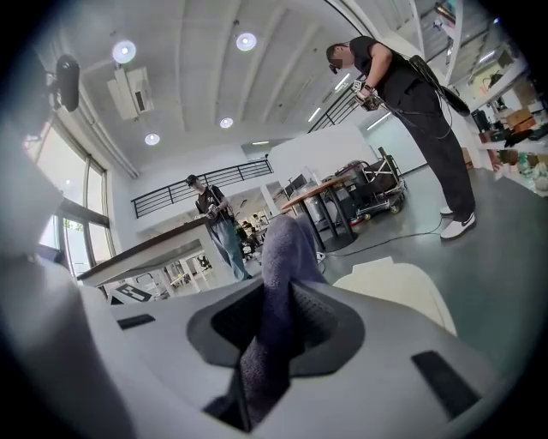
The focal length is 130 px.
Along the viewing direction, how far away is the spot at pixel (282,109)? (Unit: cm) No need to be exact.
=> 557 centimetres or so.
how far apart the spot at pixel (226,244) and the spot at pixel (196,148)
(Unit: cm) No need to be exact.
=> roughly 566 centimetres
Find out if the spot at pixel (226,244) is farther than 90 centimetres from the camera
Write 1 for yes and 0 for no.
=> 1
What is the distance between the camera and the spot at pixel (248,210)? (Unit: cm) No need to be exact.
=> About 748 centimetres from the camera.
